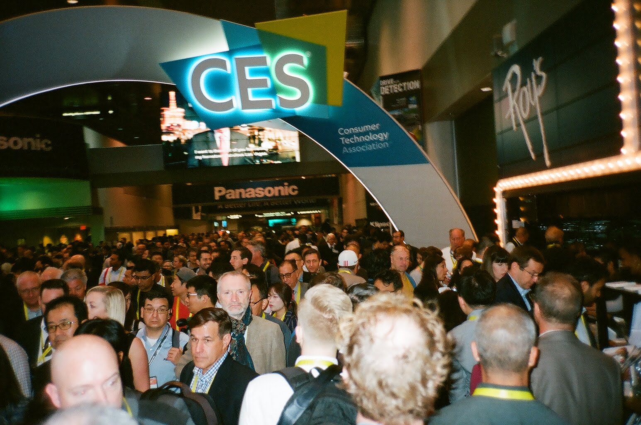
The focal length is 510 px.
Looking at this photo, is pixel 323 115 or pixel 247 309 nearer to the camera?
pixel 247 309

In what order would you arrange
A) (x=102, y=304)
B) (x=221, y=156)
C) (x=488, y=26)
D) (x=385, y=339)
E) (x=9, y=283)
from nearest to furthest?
1. (x=385, y=339)
2. (x=102, y=304)
3. (x=9, y=283)
4. (x=488, y=26)
5. (x=221, y=156)

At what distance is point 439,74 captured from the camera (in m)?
13.4

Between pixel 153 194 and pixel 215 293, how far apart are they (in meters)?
28.8

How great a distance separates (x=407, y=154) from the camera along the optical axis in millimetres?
10133

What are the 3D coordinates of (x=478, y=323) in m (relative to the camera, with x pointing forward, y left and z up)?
(2.41, -0.74, -0.52)

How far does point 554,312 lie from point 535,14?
21.8 feet

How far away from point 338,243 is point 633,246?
8187mm

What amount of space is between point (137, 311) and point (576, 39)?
6848mm

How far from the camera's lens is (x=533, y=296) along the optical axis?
313 centimetres

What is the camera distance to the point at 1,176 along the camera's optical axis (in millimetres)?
17766

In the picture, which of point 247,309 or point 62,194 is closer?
point 247,309

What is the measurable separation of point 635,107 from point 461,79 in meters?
6.55

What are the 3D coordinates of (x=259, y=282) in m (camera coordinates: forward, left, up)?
(5.23, 0.62, -0.71)

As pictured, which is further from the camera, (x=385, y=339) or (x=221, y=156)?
(x=221, y=156)

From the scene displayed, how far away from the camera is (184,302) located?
576 centimetres

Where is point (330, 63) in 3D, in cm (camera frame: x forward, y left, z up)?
(886, -17, 258)

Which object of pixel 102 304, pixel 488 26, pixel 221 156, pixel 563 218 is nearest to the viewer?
pixel 102 304

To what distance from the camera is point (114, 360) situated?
6.68 feet

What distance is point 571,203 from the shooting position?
8.10 m

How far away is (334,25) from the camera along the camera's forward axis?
28.5ft

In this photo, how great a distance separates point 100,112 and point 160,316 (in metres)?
25.4

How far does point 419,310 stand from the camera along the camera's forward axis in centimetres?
167
